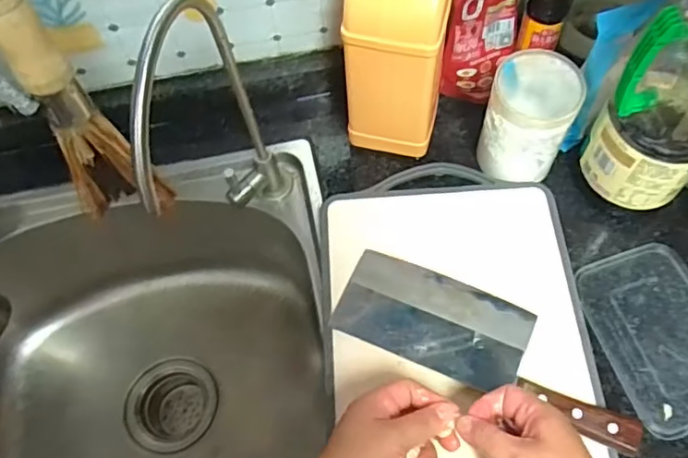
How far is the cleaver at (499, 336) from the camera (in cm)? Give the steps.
Edges: (338, 299), (644, 430)
True size ≈ 29.4 cm
Apparent size = √((644 - 338)² + (430 - 299)²) = 333 px
Focal length ≈ 580 px
Distance = focal length · true size / apparent size = 580 · 29.4 / 333 = 51.2 cm
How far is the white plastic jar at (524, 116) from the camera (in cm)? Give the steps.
Edges: (549, 51), (514, 182)
True size ≈ 13.7 cm
Apparent size = √((549 - 514)² + (182 - 51)²) = 136 px
Distance = focal length · true size / apparent size = 580 · 13.7 / 136 = 58.4 cm
